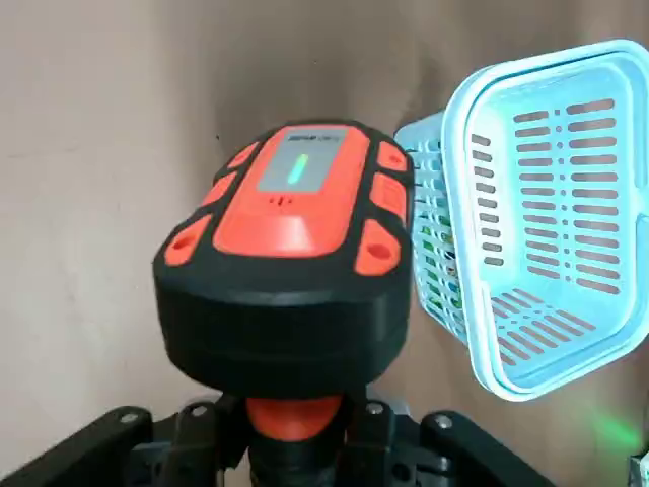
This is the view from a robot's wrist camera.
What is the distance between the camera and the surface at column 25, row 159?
37.8 cm from the camera.

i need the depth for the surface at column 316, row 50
Close to 43.9 cm.

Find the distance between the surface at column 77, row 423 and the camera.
Its depth is about 43.6 cm.

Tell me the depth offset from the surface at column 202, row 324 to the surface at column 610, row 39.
My estimate is 47.4 cm.

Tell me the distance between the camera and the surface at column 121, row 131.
Roughly 39.7 cm.

